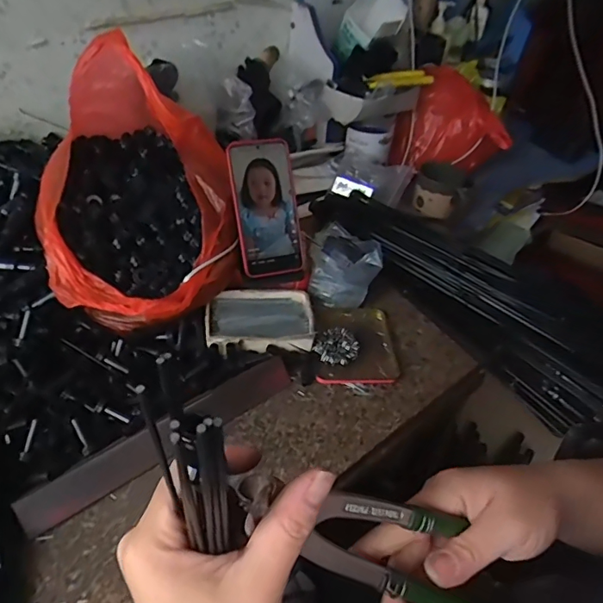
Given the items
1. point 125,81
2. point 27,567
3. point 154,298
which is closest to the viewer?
point 27,567

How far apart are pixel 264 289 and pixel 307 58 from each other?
0.537 metres

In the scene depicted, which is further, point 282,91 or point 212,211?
point 282,91

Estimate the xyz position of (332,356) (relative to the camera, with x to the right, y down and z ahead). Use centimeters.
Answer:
(3.7, 6.5, 57.6)

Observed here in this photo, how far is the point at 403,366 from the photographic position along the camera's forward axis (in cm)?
59.4

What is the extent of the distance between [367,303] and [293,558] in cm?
48.8

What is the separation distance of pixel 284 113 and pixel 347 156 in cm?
14.1

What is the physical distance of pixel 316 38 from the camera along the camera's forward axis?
88.3 cm

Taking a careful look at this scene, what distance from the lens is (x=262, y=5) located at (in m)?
0.862

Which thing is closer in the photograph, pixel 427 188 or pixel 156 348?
pixel 156 348

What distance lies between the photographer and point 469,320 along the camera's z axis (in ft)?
2.070

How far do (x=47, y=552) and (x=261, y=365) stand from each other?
0.262 meters

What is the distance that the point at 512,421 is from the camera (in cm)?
138.7

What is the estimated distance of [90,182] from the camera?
567mm

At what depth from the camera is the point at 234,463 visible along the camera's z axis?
24.2 centimetres

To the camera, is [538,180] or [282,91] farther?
[538,180]

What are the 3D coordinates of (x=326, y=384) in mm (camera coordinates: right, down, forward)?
(29, 96, 560)

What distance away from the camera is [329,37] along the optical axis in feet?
3.027

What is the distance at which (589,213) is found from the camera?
1365 millimetres

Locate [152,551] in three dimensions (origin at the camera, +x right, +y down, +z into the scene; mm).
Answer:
(-62, 104, 200)

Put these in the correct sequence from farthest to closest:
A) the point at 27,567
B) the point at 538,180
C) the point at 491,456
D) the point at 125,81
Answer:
the point at 491,456 → the point at 538,180 → the point at 125,81 → the point at 27,567

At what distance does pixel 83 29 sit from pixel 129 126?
197 millimetres

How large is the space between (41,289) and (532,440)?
1318 mm
